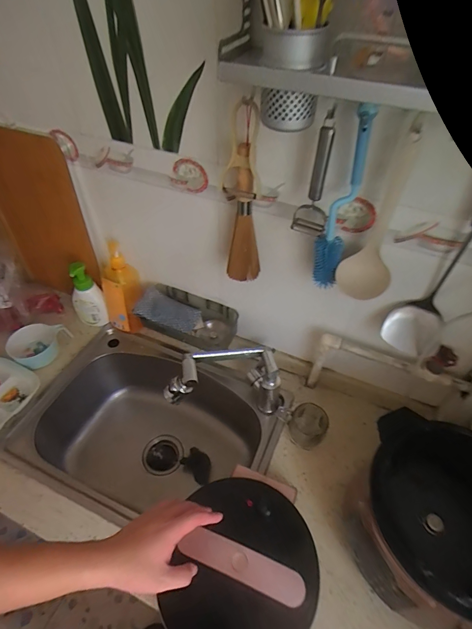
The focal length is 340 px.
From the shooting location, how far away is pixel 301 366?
0.85 m

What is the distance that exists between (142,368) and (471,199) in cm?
83.4

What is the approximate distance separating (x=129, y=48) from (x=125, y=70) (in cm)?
2.9

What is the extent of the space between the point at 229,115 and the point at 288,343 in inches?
20.24

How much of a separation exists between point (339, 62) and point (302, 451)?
0.69m

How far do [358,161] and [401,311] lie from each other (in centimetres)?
27.1

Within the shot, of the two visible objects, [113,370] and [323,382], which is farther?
[113,370]

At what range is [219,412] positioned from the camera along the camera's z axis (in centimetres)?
115.6

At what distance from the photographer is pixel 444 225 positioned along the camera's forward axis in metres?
0.51

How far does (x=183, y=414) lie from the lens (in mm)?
1007

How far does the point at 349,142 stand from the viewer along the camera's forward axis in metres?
0.48

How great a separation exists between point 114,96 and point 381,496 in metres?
0.89

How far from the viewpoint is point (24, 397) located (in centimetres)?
79.1

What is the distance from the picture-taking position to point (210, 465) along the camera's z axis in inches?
35.52

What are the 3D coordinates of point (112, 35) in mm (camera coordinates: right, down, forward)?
(-174, -393, 484)

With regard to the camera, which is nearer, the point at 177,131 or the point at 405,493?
the point at 177,131

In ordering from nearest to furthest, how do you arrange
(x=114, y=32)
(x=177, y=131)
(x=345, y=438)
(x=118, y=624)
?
1. (x=114, y=32)
2. (x=177, y=131)
3. (x=345, y=438)
4. (x=118, y=624)

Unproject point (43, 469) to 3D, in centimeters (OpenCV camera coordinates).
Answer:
(-39.4, 31.8, 70.4)

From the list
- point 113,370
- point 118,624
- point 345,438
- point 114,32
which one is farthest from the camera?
point 118,624

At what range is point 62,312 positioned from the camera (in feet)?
3.27

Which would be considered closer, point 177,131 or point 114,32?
point 114,32

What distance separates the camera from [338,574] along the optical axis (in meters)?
0.60

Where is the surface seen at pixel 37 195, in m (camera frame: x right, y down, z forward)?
(-0.520, -0.312, 0.898)
